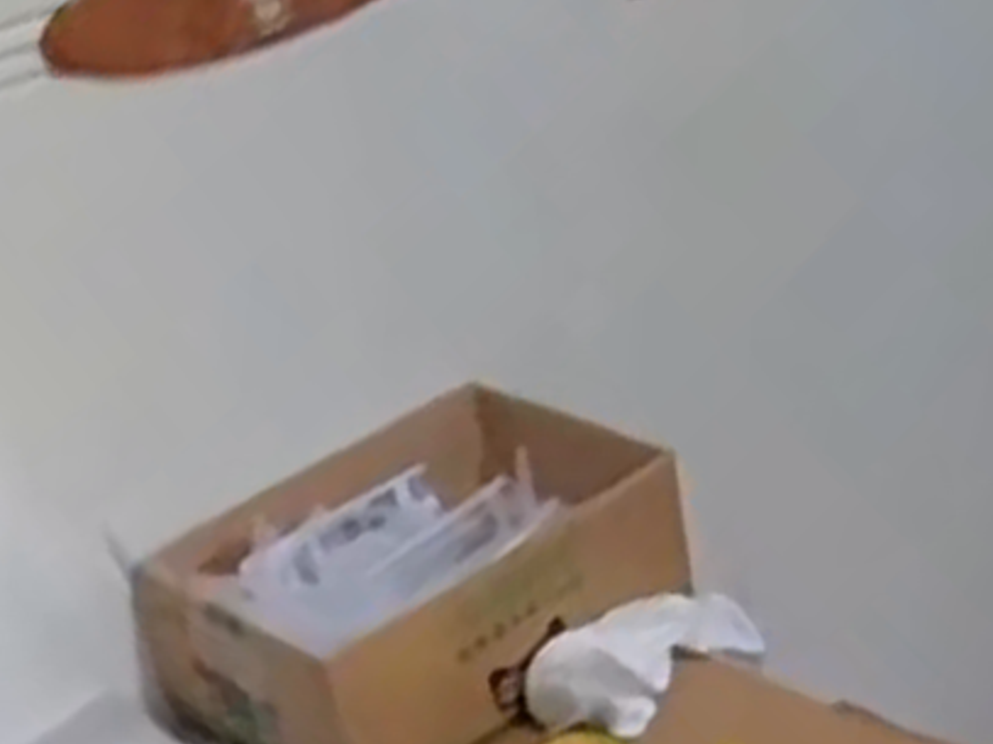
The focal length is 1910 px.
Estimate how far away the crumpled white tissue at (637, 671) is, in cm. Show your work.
Edges: (540, 725), (729, 597)
True span ~ 8.9 cm
Span in the image = sqrt((729 - 540)**2 + (725 - 597)**2) = 228 px
Depth = focal length * true span / span in the image = 1910 * 8.9 / 228 = 74.6 cm
